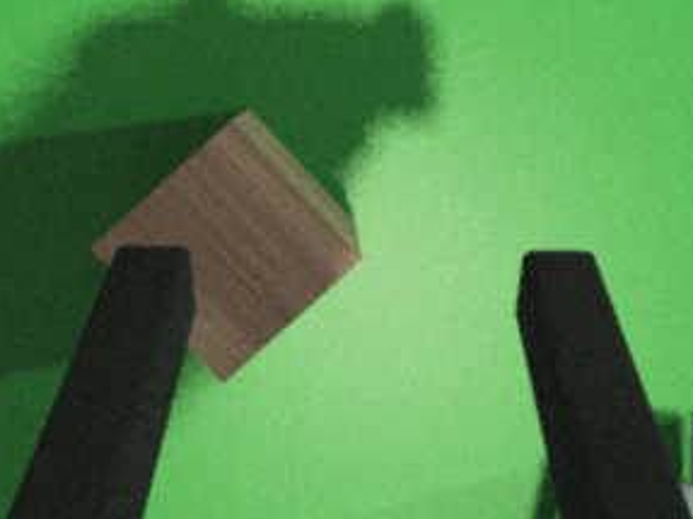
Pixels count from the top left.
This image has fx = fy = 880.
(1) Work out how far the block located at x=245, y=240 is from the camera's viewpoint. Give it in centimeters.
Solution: 21.7 cm, roughly.
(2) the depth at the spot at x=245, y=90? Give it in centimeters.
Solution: 25.5 cm, roughly.
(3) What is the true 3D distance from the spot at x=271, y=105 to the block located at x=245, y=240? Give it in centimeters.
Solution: Looks like 5.6 cm.
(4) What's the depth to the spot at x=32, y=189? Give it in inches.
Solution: Around 10.2 in.
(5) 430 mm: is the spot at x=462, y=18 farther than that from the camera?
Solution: no
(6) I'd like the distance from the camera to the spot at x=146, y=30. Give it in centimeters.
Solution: 25.0 cm, roughly.
